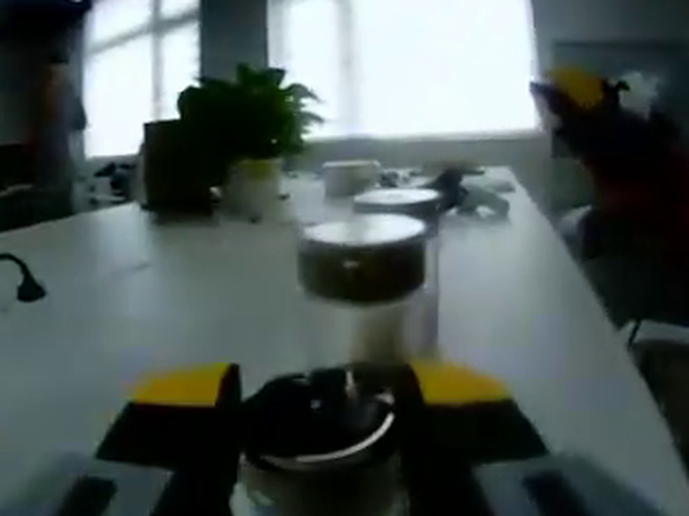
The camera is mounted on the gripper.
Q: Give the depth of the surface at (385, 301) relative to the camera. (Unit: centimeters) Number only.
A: 16
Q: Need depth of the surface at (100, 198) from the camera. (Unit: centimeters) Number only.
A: 285
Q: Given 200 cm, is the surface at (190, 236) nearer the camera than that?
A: Yep.
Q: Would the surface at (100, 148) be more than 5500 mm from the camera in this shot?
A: Nope.
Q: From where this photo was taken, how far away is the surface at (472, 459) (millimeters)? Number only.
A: 77
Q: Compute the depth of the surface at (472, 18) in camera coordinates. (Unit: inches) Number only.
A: 84
